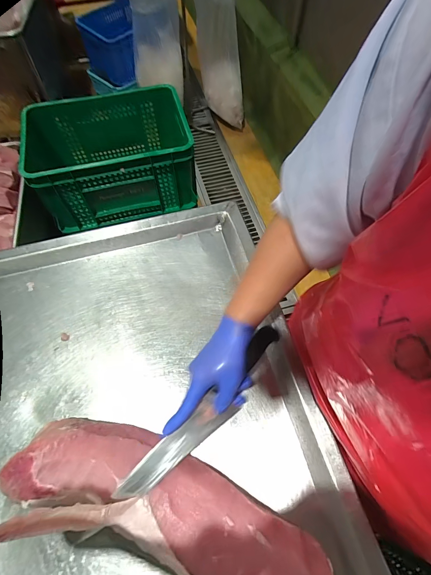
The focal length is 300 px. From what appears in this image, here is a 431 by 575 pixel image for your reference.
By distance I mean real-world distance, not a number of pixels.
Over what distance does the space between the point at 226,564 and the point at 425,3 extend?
1.810 ft

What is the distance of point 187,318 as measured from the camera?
56.1 centimetres

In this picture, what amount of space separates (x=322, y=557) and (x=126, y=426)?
1.054 ft

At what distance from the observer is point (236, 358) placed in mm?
407

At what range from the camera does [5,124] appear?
1.636m

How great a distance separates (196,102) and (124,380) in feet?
7.607

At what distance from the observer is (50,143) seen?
1.089 metres

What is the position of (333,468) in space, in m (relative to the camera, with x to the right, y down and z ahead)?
(0.170, 0.261, 0.433)

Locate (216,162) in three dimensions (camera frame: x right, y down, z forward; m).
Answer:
(0.008, -0.845, 2.026)

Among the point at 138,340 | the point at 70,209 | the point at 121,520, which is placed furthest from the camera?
the point at 70,209

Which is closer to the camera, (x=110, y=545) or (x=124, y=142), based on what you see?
(x=110, y=545)

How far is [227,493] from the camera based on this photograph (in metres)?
0.408

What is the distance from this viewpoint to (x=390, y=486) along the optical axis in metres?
0.302

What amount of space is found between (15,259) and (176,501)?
514 mm

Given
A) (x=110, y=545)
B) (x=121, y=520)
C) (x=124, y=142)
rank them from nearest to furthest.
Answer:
(x=121, y=520)
(x=110, y=545)
(x=124, y=142)

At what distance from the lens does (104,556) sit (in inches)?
16.10

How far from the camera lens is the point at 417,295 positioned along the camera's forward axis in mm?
203

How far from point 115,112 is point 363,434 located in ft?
3.905

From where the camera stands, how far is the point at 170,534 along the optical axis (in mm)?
373

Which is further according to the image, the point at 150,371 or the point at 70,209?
the point at 70,209

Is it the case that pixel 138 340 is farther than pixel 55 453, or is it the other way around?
pixel 138 340

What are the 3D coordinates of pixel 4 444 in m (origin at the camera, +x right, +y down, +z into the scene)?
(-0.329, 0.245, 0.469)

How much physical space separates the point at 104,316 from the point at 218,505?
1.169 feet
